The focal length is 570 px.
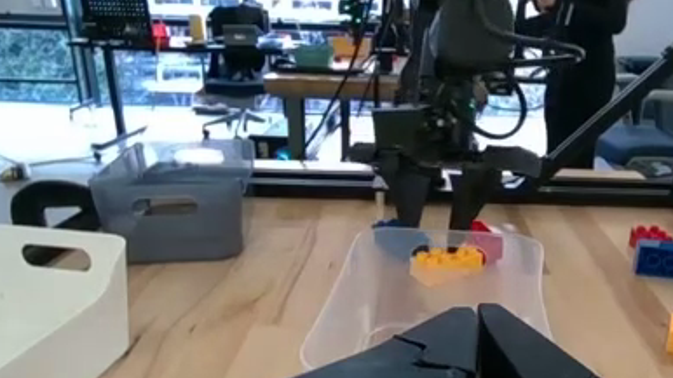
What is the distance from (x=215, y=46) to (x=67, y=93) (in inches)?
68.81

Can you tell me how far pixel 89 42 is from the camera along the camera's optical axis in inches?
156.77

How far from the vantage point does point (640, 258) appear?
52.3 centimetres

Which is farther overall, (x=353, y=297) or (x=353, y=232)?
(x=353, y=232)

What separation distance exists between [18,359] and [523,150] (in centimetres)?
38.2

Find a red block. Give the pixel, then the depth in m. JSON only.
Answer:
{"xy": [482, 241], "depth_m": 0.567}

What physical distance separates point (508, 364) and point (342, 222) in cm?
61.3

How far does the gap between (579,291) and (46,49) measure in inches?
198.62

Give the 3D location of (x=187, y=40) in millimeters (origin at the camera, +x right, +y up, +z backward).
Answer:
(-923, 933, -3840)

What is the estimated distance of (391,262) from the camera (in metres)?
0.569

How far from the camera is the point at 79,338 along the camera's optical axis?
14.58 inches

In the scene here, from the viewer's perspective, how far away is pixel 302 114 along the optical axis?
217.2cm

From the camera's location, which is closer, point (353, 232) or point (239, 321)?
point (239, 321)

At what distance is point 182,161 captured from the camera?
29.71 inches

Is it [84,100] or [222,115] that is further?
[84,100]

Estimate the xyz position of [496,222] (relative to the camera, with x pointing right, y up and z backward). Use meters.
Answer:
(0.197, -0.041, -0.677)

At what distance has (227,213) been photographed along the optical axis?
58.1 cm

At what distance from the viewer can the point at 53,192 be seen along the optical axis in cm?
68.7
